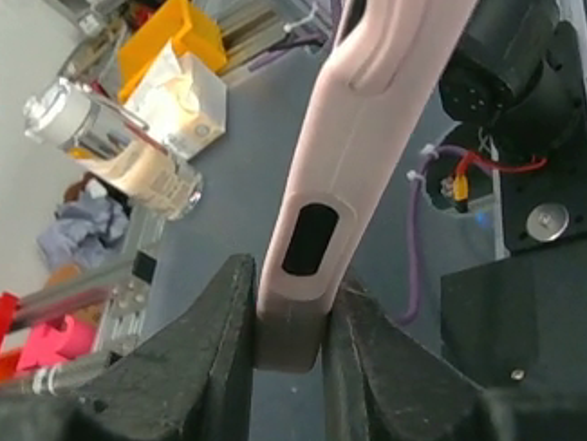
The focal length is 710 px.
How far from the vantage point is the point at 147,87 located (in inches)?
33.50

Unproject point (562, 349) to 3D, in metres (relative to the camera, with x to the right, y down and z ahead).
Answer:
(0.164, 0.078, 0.432)

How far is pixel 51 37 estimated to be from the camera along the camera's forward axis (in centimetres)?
284.5

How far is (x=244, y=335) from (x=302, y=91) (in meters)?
0.689

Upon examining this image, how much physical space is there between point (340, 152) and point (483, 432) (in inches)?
2.38

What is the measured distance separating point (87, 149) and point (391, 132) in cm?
68.6

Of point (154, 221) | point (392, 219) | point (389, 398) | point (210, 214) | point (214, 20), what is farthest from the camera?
point (214, 20)

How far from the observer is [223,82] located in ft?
2.964

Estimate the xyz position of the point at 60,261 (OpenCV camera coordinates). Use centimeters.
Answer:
(-81.3, 14.0, 250.5)

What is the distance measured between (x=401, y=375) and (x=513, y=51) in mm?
377

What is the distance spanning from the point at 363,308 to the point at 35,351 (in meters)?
0.844

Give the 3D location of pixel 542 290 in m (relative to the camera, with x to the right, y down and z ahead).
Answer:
(0.162, 0.045, 0.460)

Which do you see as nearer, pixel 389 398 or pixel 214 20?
pixel 389 398

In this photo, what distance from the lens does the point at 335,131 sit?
0.295 feet

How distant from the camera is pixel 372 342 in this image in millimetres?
99

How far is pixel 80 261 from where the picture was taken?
2443 mm

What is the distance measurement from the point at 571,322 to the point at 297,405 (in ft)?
0.733

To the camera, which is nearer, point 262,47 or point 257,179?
point 257,179

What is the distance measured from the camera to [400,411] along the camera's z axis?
7.4 cm

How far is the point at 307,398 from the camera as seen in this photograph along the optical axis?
557 mm

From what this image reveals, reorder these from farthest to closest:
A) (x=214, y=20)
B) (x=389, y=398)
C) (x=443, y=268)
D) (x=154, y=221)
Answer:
(x=214, y=20) > (x=154, y=221) > (x=443, y=268) > (x=389, y=398)

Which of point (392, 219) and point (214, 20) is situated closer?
point (392, 219)

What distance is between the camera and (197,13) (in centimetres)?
94.8
